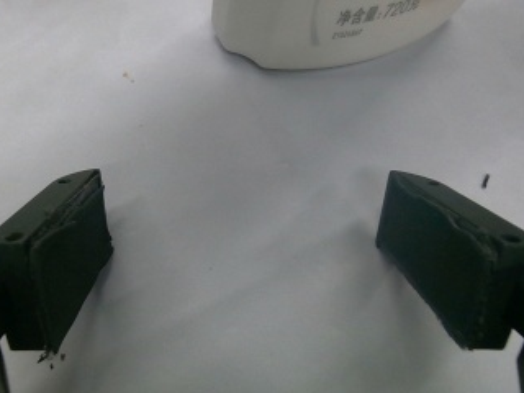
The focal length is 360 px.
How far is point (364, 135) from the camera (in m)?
0.12
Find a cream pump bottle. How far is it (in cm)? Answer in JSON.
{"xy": [293, 35], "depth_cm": 11.4}
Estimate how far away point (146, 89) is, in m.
0.13
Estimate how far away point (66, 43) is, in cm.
13.6
